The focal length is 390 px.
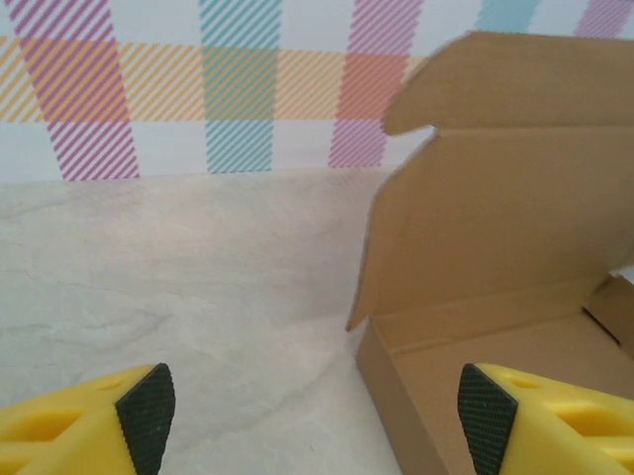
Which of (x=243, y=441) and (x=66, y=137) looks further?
(x=66, y=137)

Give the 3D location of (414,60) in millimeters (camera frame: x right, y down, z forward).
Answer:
(138, -238, 516)

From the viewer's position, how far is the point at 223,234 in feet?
1.455

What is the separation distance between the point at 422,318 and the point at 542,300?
138 mm

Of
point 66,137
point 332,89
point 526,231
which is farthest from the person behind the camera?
point 332,89

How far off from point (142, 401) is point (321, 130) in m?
0.499

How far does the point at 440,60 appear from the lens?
0.560 feet

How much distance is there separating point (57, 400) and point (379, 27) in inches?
20.16

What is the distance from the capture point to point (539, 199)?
268 millimetres

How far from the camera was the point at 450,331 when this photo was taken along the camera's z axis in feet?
1.169

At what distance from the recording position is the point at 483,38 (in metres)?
0.169

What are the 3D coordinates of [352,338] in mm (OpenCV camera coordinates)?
(37, 92, 355)

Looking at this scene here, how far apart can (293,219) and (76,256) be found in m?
0.237

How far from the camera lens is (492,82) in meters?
0.188

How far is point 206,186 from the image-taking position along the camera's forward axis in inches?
20.00

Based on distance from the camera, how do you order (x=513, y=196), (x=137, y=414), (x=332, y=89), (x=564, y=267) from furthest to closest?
(x=332, y=89)
(x=564, y=267)
(x=513, y=196)
(x=137, y=414)

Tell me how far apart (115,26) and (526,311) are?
0.503m

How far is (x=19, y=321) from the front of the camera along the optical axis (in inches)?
12.82

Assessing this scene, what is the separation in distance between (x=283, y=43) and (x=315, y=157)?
0.164 m

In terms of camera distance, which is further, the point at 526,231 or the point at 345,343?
the point at 345,343

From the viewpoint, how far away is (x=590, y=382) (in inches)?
13.79

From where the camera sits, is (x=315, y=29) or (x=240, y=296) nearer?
(x=240, y=296)

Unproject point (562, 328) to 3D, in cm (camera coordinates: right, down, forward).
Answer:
(25.9, 9.2, 39.7)
